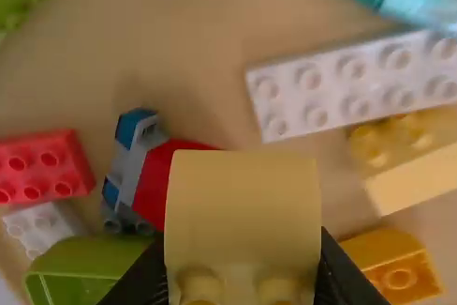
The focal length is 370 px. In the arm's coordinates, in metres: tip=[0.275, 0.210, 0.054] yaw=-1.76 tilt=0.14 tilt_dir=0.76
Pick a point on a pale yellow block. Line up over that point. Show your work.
Pale yellow block: at (242, 213)
Going straight down, the gripper lands at: (241, 250)
Error right in the image ≈ 0.002 m
Error up in the image ≈ 0.020 m
Image right, in the arm's axes = (cos(yaw), sin(yaw)) = (cos(-1.76), sin(-1.76)) = (-0.188, -0.982)
Image up, in the arm's axes = (-sin(yaw), cos(yaw)) = (0.982, -0.188)
Move = error right · image right + error up · image up = 0.002 · (-0.188, -0.982) + 0.020 · (0.982, -0.188) = (0.019, -0.006) m
Target = tip + move = (0.275, 0.210) + (0.019, -0.006) = (0.294, 0.204) m
Length of the move = √(0.019² + (-0.006)²) = 0.01992 m
Already lined up (within 0.02 m)? 0.01992 < 0.02, so yes
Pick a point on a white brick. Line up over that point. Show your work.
White brick: at (381, 77)
Going straight down, the gripper lands at: (241, 250)
Error right in the image ≈ 0.049 m
Error up in the image ≈ 0.029 m
Image right, in the arm's axes = (cos(yaw), sin(yaw)) = (cos(-1.76), sin(-1.76)) = (-0.188, -0.982)
Image up, in the arm's axes = (-sin(yaw), cos(yaw)) = (0.982, -0.188)
Move = error right · image right + error up · image up = 0.049 · (-0.188, -0.982) + 0.029 · (0.982, -0.188) = (0.019, -0.054) m
Target = tip + move = (0.275, 0.210) + (0.019, -0.054) = (0.294, 0.156) m
Length of the move = √(0.019² + (-0.054)²) = 0.057 m
Already lined up (within 0.02 m)? 0.057 ≥ 0.02, so no
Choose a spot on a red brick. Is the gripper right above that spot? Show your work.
Red brick: at (20, 169)
Going straight down, the gripper lands at: (241, 250)
Error right in the image ≈ -0.113 m
Error up in the image ≈ -0.018 m (measured in the arm's xy plane; from this camera angle, the point appears above the landing spot)
Image right, in the arm's axes = (cos(yaw), sin(yaw)) = (cos(-1.76), sin(-1.76)) = (-0.188, -0.982)
Image up, in the arm's axes = (-sin(yaw), cos(yaw)) = (0.982, -0.188)
Move = error right · image right + error up · image up = -0.113 · (-0.188, -0.982) + (-0.018) · (0.982, -0.188) = (0.004, 0.114) m
Target = tip + move = (0.275, 0.210) + (0.004, 0.114) = (0.279, 0.324) m
Length of the move = √(0.004² + 0.114²) = 0.114 m
Lined up (within 0.02 m)? 0.114 ≥ 0.02, so no
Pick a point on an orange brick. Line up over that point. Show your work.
Orange brick: at (396, 266)
Going straight down, the gripper lands at: (241, 250)
Error right in the image ≈ 0.067 m
Error up in the image ≈ -0.063 m
Image right, in the arm's axes = (cos(yaw), sin(yaw)) = (cos(-1.76), sin(-1.76)) = (-0.188, -0.982)
Image up, in the arm's axes = (-sin(yaw), cos(yaw)) = (0.982, -0.188)
Move = error right · image right + error up · image up = 0.067 · (-0.188, -0.982) + (-0.063) · (0.982, -0.188) = (-0.074, -0.054) m
Target = tip + move = (0.275, 0.210) + (-0.074, -0.054) = (0.201, 0.156) m
Length of the move = √((-0.074)² + (-0.054)²) = 0.092 m
Already lined up (within 0.02 m)? 0.092 ≥ 0.02, so no
